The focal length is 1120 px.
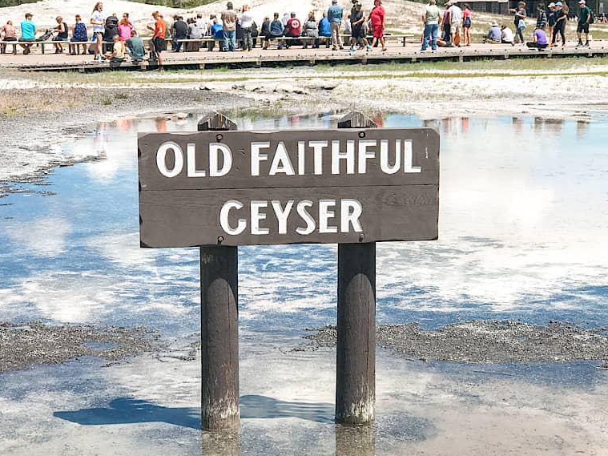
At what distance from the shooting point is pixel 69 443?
4.82 metres

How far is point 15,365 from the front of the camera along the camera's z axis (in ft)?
19.5

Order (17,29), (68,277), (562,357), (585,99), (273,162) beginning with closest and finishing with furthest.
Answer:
(273,162)
(562,357)
(68,277)
(585,99)
(17,29)

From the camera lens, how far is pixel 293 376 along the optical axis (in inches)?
228

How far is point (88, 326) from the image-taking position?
6726 mm

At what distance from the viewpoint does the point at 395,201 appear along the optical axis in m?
4.81

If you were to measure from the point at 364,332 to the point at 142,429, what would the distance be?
1.08 meters

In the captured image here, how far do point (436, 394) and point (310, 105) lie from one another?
17.6 m

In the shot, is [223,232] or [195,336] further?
[195,336]

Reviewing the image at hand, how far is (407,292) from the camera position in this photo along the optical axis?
25.0 feet

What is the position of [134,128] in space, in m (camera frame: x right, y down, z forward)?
(-2.75, -1.62, 18.32)

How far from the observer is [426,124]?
18.4 meters

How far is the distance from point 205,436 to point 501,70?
26697 millimetres

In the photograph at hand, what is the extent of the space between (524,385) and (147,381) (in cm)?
190

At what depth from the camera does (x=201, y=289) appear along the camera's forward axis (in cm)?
485

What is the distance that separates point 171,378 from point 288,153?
5.34 feet

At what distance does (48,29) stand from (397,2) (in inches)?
926

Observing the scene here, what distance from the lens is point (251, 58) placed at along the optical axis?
33.1 metres

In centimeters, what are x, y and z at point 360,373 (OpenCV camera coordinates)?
(25, 64, 493)

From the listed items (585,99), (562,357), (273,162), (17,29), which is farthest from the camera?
(17,29)

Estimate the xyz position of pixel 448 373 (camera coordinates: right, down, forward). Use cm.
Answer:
(75, 75, 585)

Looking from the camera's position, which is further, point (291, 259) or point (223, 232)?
point (291, 259)

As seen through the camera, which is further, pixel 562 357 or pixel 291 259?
pixel 291 259
